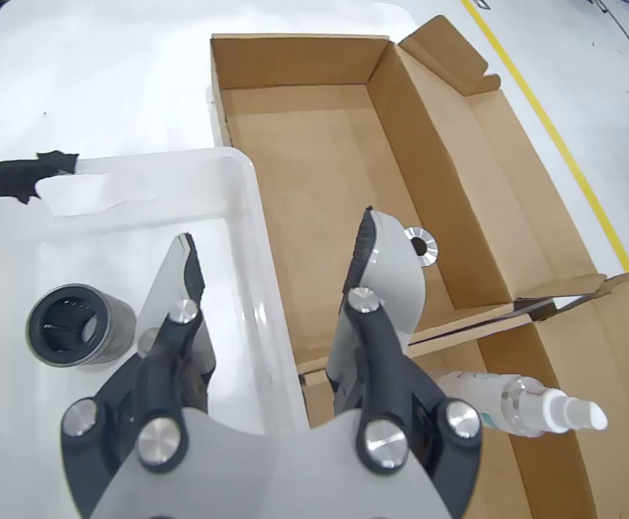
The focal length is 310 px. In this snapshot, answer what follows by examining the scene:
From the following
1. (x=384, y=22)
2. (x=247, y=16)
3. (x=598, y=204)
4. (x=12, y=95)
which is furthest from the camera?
(x=598, y=204)

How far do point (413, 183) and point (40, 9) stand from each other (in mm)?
507

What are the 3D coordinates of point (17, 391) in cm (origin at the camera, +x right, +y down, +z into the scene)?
(-22.9, 10.4, 20.9)

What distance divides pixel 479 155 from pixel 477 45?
186.2 centimetres

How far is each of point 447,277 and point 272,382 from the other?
0.731 ft

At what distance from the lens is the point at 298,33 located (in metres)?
0.30

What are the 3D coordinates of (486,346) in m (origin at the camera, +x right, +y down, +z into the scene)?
(0.170, 0.088, 0.324)

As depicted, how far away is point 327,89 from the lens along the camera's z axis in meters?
0.37

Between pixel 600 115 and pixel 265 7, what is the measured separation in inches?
98.43

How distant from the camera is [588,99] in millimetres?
1925

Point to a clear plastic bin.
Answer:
(253, 196)

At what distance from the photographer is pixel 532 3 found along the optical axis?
219.2cm

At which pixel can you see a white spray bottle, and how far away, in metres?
[518, 402], 0.212 metres

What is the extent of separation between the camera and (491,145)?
1.519ft

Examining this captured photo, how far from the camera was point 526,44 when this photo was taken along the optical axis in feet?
6.23

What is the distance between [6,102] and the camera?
0.26 m

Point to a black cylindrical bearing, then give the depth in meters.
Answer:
(80, 326), 0.212 meters

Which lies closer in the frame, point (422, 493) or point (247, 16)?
point (422, 493)

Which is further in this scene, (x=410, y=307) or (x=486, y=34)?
(x=486, y=34)

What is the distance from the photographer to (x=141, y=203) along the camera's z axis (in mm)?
233
